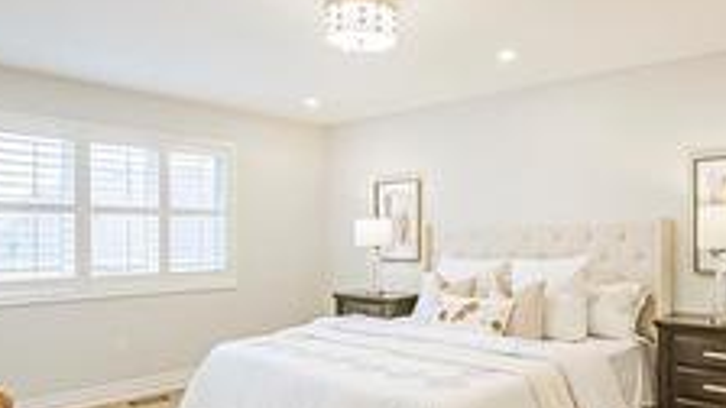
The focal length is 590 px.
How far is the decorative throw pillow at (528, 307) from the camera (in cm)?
384.4
